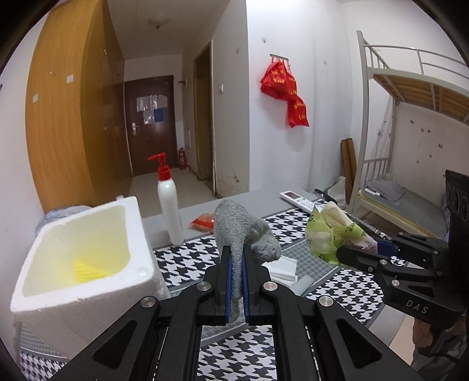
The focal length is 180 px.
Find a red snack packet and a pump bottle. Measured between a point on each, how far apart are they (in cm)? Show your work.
Red snack packet: at (204, 221), depth ≈ 43.1 cm
Pump bottle: at (170, 211), depth ≈ 34.3 cm
Gap across the image ≈ 6.0 cm
Depth gap = 43.1 - 34.3 = 8.8 cm
Total distance = √(gap across the image² + depth gap²) = √(6.0² + 8.8²) = 10.7 cm
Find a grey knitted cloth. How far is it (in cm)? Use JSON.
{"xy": [242, 231], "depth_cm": 12.5}
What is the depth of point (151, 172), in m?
3.508
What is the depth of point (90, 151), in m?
1.034
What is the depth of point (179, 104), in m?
3.195
